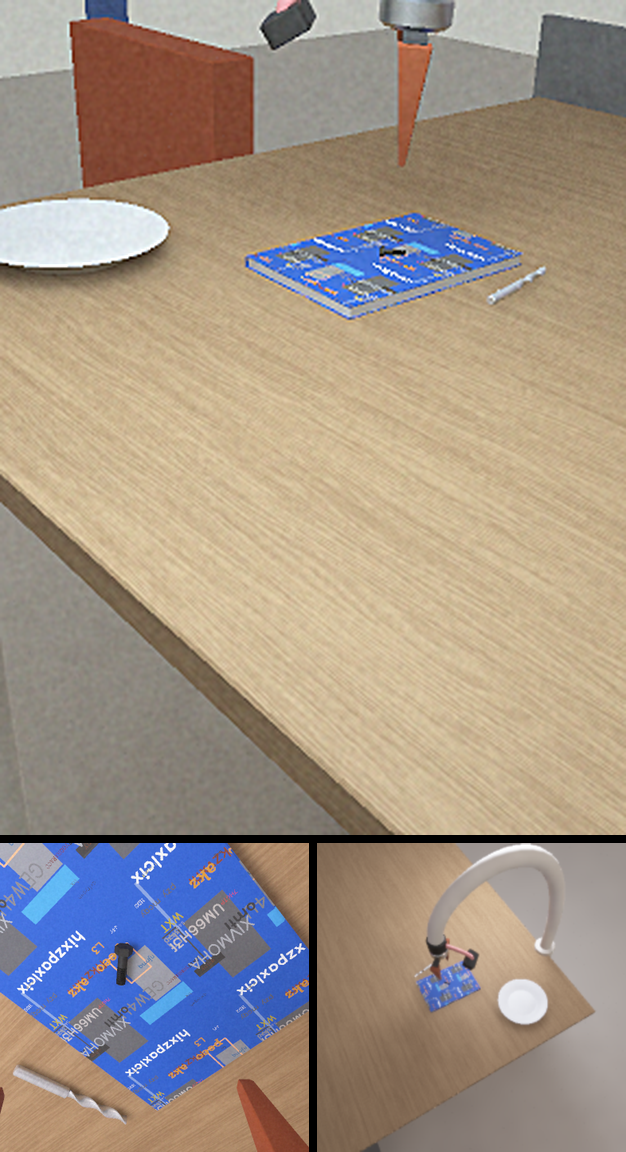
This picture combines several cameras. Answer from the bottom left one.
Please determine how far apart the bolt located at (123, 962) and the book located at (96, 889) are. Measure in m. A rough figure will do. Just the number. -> 0.04
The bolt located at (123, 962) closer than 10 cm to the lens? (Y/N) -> N
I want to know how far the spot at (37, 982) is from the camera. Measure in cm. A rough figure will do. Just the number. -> 22
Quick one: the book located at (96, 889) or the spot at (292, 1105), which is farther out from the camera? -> spot at (292, 1105)
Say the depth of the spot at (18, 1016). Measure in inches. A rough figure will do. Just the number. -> 10
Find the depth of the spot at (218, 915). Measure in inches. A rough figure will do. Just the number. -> 8
